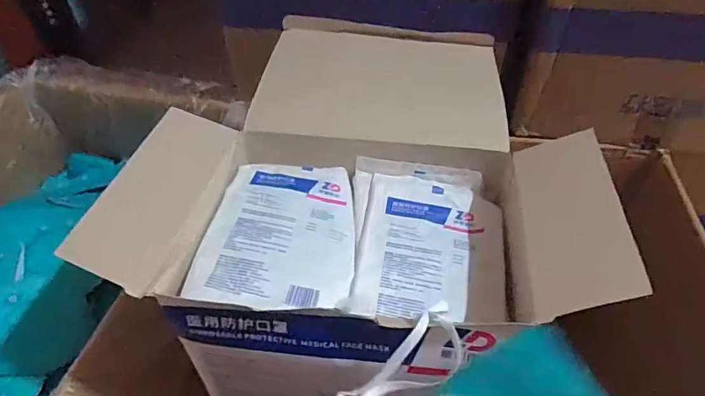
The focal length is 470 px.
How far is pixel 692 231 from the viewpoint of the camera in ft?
1.902

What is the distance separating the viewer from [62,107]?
84.8 cm

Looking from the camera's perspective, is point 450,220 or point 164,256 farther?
point 450,220

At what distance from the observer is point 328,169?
48.2 cm

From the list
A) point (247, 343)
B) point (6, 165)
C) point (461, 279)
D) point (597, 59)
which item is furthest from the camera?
point (6, 165)

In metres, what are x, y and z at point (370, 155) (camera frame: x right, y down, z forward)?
(0.018, -0.043, 0.484)

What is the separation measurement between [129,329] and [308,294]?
0.267 m

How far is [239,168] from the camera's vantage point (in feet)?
1.532

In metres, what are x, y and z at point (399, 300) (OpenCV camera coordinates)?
(0.038, 0.083, 0.382)

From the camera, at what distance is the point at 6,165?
0.815 m

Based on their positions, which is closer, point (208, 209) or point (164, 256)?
point (164, 256)

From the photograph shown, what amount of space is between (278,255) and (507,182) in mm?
234

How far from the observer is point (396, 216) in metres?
0.445

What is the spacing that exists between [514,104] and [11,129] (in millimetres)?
830

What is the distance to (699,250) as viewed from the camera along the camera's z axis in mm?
566

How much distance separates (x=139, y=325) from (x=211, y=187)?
0.701 feet

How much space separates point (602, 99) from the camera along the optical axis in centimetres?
63.7

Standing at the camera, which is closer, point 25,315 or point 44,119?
point 25,315

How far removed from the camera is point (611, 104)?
64.1 centimetres

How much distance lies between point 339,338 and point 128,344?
0.293m

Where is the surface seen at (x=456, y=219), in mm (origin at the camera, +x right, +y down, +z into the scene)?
(99, 21, 451)

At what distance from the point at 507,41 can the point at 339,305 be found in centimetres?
46.2

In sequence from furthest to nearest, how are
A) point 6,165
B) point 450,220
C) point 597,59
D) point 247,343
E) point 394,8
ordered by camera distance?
point 6,165 > point 394,8 > point 597,59 > point 450,220 > point 247,343
